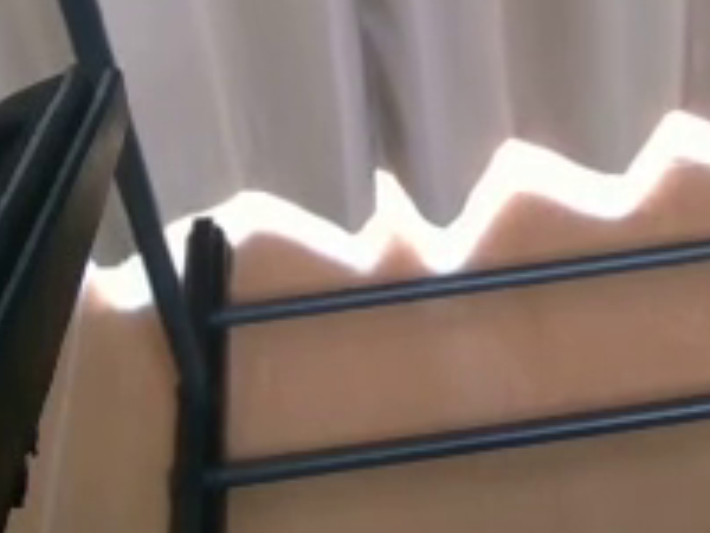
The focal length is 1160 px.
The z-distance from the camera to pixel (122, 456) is 97.6 centimetres.
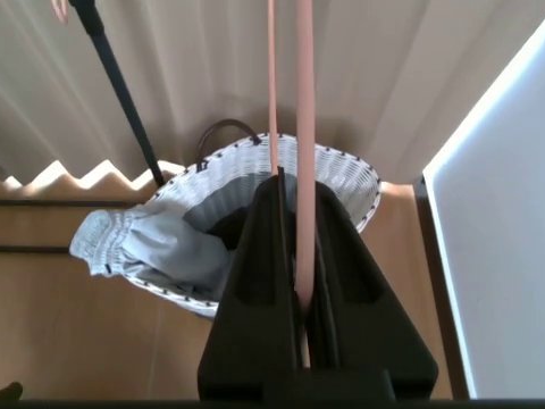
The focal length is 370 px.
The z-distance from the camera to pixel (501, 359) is 84.8 centimetres.
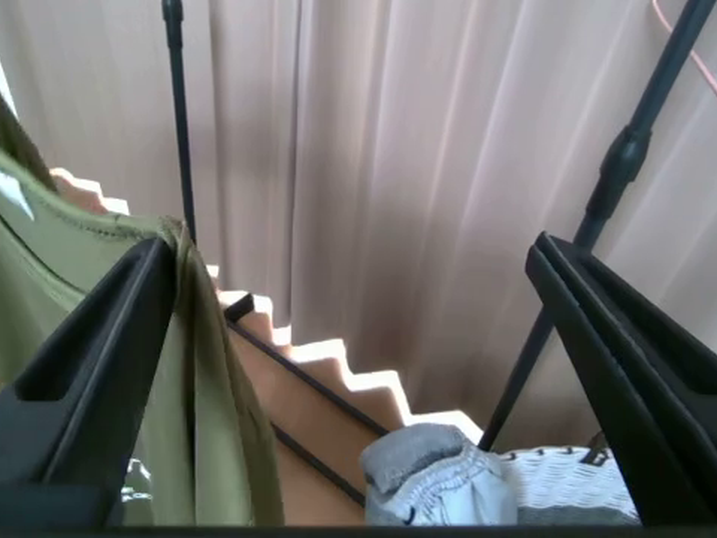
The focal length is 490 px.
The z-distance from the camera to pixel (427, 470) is 53.3 centimetres.
